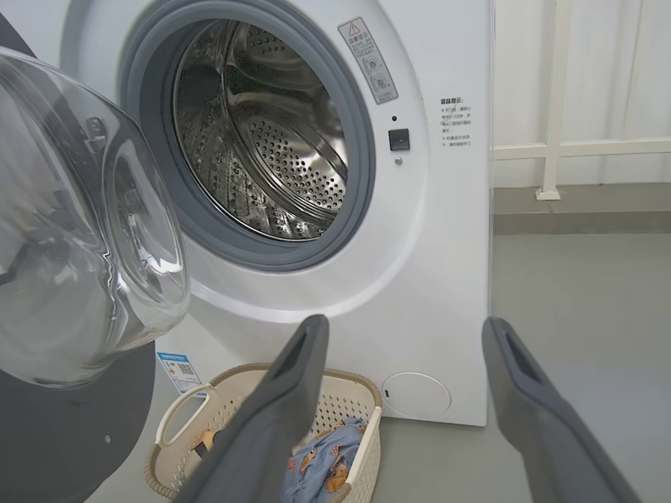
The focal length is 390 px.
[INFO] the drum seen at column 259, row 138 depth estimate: 82.2 cm
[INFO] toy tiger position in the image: not in frame
